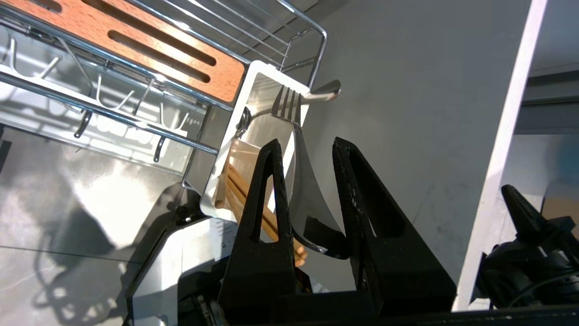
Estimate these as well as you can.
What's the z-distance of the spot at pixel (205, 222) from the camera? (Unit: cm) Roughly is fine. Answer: 62 centimeters
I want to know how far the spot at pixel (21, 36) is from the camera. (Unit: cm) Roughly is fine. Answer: 50 centimeters
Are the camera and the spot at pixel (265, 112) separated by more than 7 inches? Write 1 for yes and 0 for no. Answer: 1
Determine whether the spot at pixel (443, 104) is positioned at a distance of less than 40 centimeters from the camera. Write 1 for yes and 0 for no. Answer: 1
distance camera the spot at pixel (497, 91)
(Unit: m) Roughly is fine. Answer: 0.19 meters
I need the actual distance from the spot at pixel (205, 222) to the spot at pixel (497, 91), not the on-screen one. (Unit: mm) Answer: 557 millimeters
